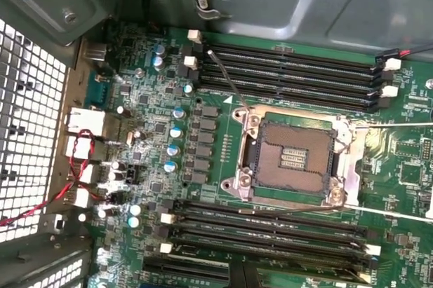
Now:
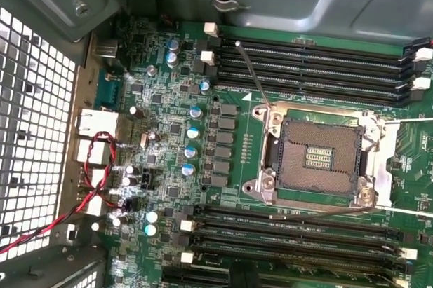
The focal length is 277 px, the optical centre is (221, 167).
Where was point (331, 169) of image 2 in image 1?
[305, 170]
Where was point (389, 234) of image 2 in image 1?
[357, 231]
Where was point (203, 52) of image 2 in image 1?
[186, 58]
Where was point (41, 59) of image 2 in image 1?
[32, 62]
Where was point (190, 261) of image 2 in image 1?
[168, 251]
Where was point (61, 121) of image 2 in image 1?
[51, 118]
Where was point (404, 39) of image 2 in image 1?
[376, 49]
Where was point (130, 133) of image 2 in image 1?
[117, 131]
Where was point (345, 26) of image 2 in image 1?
[321, 35]
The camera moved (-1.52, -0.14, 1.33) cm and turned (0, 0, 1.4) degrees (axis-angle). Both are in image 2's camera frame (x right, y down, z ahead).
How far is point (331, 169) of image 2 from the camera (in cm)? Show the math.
Same point in image 1: (305, 170)
Lens distortion: small
Corrected for the turn = (305, 170) rotated by (0, 0, -1.4) degrees = (305, 168)
Parallax in x = 305 - 331 = -26 px
Pixels from centre = 305 - 221 = 84 px
Depth = (focal length × move right - pixels from centre × move ahead) / parallax = (277 × (-1.52) - 84 × 1.33) / (-26) = (-421.04 - 111.72) / (-26) = -532.76 / (-26) = 20.5 cm
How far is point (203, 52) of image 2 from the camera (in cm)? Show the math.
Same point in image 1: (186, 58)
Lens distortion: small
Corrected for the turn = (186, 58) rotated by (0, 0, -1.4) degrees = (183, 59)
Parallax in x = 183 - 203 = -20 px
Pixels from centre = 183 - 221 = -38 px
Depth = (focal length × move right - pixels from centre × move ahead) / parallax = (277 × (-1.52) - (-38) × 1.33) / (-20) = (-421.04 - (-50.54)) / (-20) = -370.5 / (-20) = 18.5 cm
